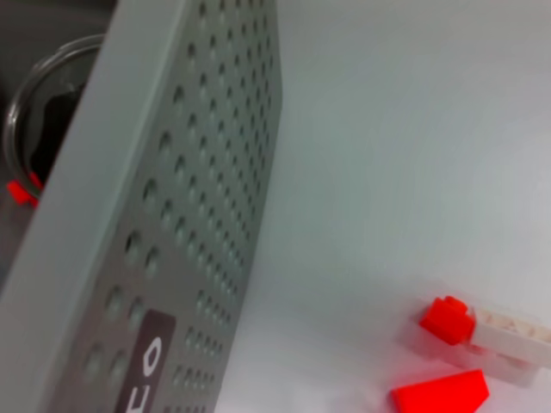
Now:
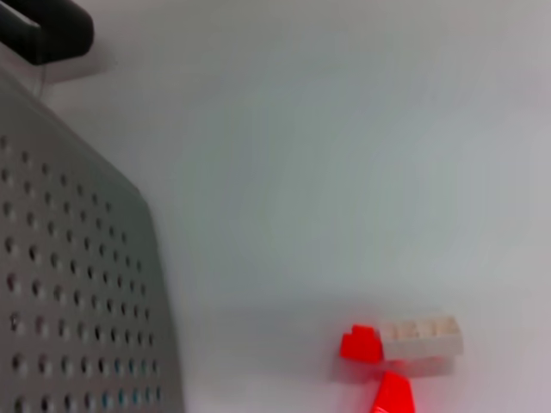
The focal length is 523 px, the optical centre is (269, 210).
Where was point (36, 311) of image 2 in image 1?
[214, 97]
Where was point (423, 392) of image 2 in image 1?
[490, 393]
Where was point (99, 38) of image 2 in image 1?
out of view
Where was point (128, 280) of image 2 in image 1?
[256, 146]
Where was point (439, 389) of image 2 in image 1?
[509, 397]
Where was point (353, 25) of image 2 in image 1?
out of view
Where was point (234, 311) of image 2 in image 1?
[323, 236]
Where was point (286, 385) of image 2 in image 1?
[349, 327]
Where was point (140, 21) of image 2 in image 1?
out of view
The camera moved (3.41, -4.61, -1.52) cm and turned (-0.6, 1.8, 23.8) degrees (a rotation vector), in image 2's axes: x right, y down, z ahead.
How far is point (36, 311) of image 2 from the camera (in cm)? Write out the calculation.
In image 1: (214, 97)
Lens distortion: small
Corrected for the turn = (214, 97) rotated by (0.6, -1.8, -23.8) degrees = (155, 126)
Disparity in y = 126 - 311 = -185 px
Pixels from centre = 126 - 210 = -84 px
Depth = (focal length × move down - pixels from centre × move ahead) / disparity = (523 × (-4.61) - (-84) × (-1.52)) / (-185) = (-2411.03 - 127.68) / (-185) = -2538.71 / (-185) = 13.7 cm
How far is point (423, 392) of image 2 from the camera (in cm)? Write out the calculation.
In image 1: (490, 393)
Lens distortion: small
Corrected for the turn = (490, 393) rotated by (0.6, -1.8, -23.8) degrees = (523, 285)
Disparity in y = 285 - 392 = -107 px
Pixels from centre = 285 - 210 = 75 px
Depth = (focal length × move down - pixels from centre × move ahead) / disparity = (523 × (-4.61) - 75 × (-1.52)) / (-107) = (-2411.03 - (-114)) / (-107) = -2297.03 / (-107) = 21.5 cm
